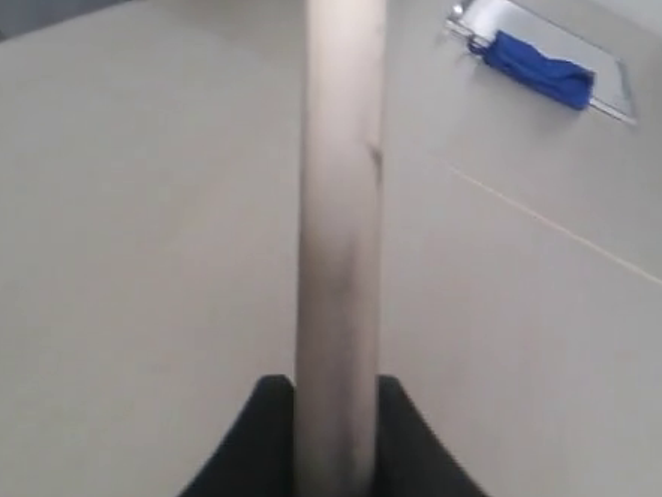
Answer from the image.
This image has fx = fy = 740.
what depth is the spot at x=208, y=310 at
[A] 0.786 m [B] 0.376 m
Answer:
B
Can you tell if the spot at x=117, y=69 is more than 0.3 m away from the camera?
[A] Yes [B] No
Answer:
A
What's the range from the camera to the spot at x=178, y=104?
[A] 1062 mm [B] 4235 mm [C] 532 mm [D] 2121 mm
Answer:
C
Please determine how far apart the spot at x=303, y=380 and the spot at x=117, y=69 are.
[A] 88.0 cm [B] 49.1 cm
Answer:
B
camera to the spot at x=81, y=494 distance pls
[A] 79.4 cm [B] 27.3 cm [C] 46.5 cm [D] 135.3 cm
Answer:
B
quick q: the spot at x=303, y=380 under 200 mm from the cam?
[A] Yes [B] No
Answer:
A
